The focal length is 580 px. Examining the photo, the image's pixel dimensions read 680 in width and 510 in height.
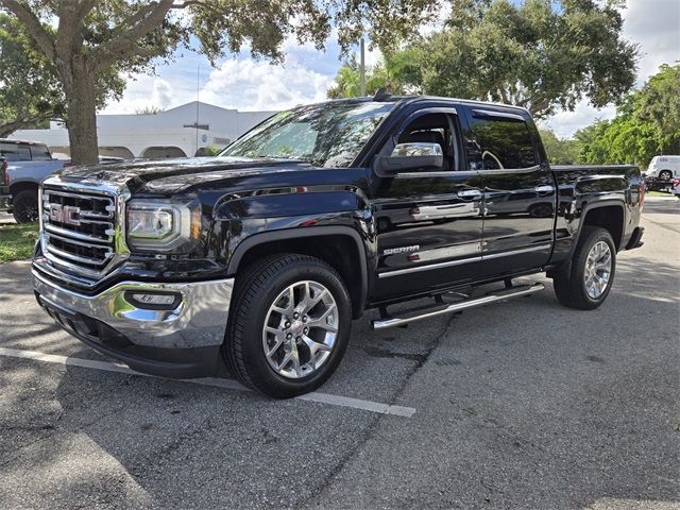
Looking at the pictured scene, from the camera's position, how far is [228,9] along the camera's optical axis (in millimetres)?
13828

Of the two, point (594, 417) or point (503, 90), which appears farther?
point (503, 90)

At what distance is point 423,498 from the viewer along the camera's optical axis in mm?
2654

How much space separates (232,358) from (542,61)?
2225 cm

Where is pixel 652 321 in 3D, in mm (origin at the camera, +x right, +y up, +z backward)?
(3136, -666, -5816)

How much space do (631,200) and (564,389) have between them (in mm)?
3339

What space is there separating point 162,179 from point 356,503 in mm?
2023

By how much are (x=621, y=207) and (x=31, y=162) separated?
11.4 meters

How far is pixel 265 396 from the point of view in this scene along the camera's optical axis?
12.1 ft

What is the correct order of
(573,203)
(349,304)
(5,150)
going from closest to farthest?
(349,304) → (573,203) → (5,150)

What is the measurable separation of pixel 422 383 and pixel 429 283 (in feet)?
2.73

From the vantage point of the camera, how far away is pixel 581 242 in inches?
236

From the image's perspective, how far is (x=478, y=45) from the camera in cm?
2220

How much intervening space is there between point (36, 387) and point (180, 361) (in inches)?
48.8

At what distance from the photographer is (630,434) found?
3350mm

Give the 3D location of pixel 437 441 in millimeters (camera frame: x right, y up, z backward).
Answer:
(535, -1025, -3191)

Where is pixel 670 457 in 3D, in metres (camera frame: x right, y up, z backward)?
(1.77, -1.08, -3.10)

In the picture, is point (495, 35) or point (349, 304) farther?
point (495, 35)

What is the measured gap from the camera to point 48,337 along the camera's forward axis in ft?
15.8

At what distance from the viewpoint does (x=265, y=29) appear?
1376cm

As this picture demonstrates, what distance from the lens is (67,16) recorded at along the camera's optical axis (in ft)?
37.9

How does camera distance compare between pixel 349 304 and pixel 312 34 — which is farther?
pixel 312 34

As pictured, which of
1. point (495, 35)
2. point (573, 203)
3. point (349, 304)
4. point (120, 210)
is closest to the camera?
point (120, 210)
